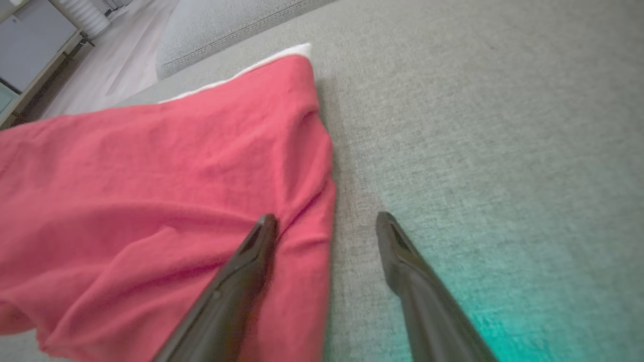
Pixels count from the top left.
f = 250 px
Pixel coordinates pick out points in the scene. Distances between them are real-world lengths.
- Compute the norm of the vector from the spot at pixel [177, 190] to the spot at pixel [108, 186]. Roughly is fine. Answer in a sentence.
- Measured point to point, the spot at pixel [177, 190] and the spot at pixel [108, 186] are 0.04m apart.
- Estimate how far from the lens the spot at pixel [108, 186] is. Roughly is fine. Answer in a sentence.
- The distance between the lens and the spot at pixel [108, 186] is 0.12m.
- Which is at a greater distance from the camera, the spot at pixel [177, 190] or the spot at pixel [578, 293]? Answer in a sentence.
- In this photo, of the spot at pixel [177, 190] and the spot at pixel [578, 293], the more distant one is the spot at pixel [177, 190].
- How far does the spot at pixel [241, 178] sit from the spot at pixel [578, 293]? Roughly is fine. Answer in a sentence.
- The Euclidean distance from the spot at pixel [578, 293] to the spot at pixel [241, 178] measures 0.13m.
- Need the farther of the spot at pixel [222, 169] and the spot at pixel [544, 307] from the camera. Answer in a sentence.
- Comparing the spot at pixel [222, 169] with the spot at pixel [544, 307], the object at greater depth is the spot at pixel [222, 169].
- What's the depth to the spot at pixel [241, 178]? Roughly is fine. Answer in a sentence.
- The estimated depth of the spot at pixel [241, 178] from the camera is 0.11m.
- Give an estimate of the distance between the spot at pixel [442, 255] and the spot at pixel [544, 307]. Roughly is fine. Answer in a sentence.
- Between the spot at pixel [442, 255] and the spot at pixel [544, 307], the distance is 0.03m.
